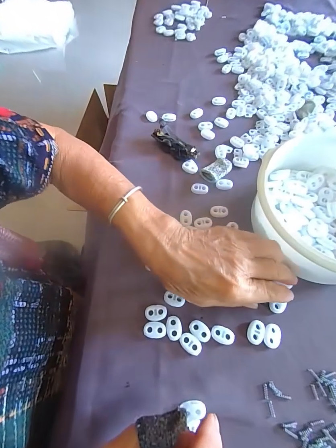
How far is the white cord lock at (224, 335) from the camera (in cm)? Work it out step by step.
Opposite edges: (211, 335), (234, 335)
Physical span ≈ 2.4 cm
Span in the image = 234 - 211 = 23 px
Focal length ≈ 240 px
Distance from the camera = focal length × physical span / span in the image = 240 × 2.4 / 23 = 25.0 cm
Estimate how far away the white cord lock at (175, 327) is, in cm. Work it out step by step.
Opposite edges: (172, 315), (175, 341)
Physical span ≈ 2.6 cm
Span in the image = √((175 - 172)² + (341 - 315)²) = 26 px
Distance from the camera = focal length × physical span / span in the image = 240 × 2.6 / 26 = 24.0 cm
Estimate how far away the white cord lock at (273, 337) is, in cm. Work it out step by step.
Opposite edges: (272, 323), (272, 349)
Physical span ≈ 2.6 cm
Span in the image = 349 - 323 = 26 px
Distance from the camera = focal length × physical span / span in the image = 240 × 2.6 / 26 = 24.0 cm
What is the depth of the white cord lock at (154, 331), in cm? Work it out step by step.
Opposite edges: (143, 330), (166, 330)
Physical span ≈ 2.3 cm
Span in the image = 166 - 143 = 23 px
Distance from the camera = focal length × physical span / span in the image = 240 × 2.3 / 23 = 24.0 cm
